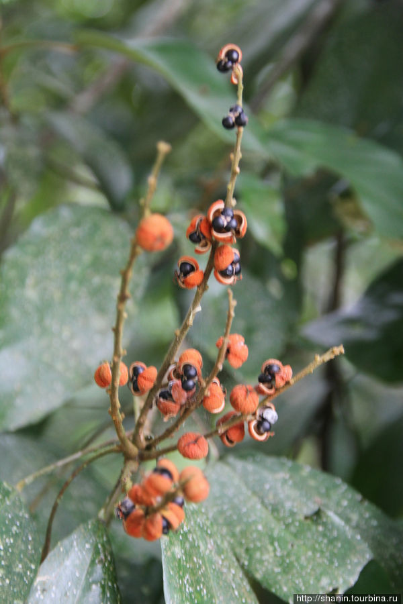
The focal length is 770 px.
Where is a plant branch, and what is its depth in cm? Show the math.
Position in the image: (121, 307)
Opposite edges: (124, 452), (162, 141)
Span in the image = √((162 - 124)² + (452 - 141)²) = 313 px
Actual span ≈ 10.7 cm
Distance = focal length × actual span / span in the image = 770 × 10.7 / 313 = 26.3 cm
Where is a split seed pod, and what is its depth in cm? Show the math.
Position in the image: (226, 222)
Opposite edges: (211, 203), (239, 237)
Span in the image = √((239 - 211)² + (237 - 203)²) = 44 px
Actual span ≈ 1.6 cm
Distance = focal length × actual span / span in the image = 770 × 1.6 / 44 = 28.0 cm
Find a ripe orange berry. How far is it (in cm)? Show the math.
Position in the image: (154, 233)
Opposite edges: (142, 248), (166, 218)
Span in the image = √((166 - 142)² + (248 - 218)²) = 38 px
Actual span ≈ 1.3 cm
Distance = focal length × actual span / span in the image = 770 × 1.3 / 38 = 26.3 cm
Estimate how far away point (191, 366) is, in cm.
29.9
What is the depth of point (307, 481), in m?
0.391
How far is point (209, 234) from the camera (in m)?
0.285
